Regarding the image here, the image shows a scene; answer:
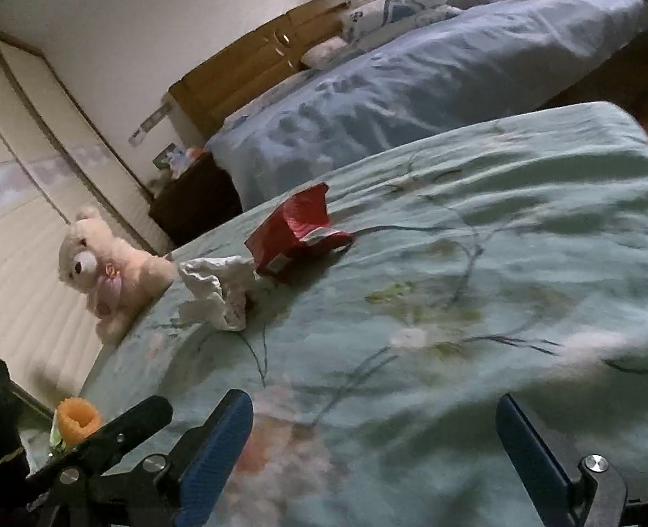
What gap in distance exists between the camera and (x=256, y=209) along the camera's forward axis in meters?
0.445

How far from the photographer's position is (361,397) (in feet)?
0.486

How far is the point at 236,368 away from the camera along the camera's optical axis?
22.4 centimetres

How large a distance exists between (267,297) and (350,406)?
0.439 ft

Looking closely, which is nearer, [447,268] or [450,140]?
[447,268]

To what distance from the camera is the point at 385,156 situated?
325 mm

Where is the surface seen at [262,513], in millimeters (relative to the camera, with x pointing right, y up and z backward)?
(-35, -119, -129)

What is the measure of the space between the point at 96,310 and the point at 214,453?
1.592 feet

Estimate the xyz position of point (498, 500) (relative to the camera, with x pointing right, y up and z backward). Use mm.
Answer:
(57, -80, -82)

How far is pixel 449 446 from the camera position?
0.107m

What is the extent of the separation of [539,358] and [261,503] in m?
0.145

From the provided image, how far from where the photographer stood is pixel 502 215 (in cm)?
17.6

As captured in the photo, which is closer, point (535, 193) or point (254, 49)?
point (535, 193)

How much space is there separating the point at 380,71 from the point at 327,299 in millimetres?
463

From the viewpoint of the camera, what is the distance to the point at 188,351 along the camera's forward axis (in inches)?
11.30

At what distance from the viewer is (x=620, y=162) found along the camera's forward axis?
13.9cm

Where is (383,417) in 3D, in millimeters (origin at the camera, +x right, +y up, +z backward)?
(25, -67, -134)

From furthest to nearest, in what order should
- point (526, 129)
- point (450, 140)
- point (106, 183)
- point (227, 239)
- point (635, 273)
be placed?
point (106, 183), point (227, 239), point (450, 140), point (526, 129), point (635, 273)

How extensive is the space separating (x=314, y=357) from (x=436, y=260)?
0.089 meters

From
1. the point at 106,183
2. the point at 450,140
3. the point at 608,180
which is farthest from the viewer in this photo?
the point at 106,183

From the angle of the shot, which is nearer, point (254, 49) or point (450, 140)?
point (450, 140)

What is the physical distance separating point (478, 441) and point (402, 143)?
456 millimetres

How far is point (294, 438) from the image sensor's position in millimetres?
153
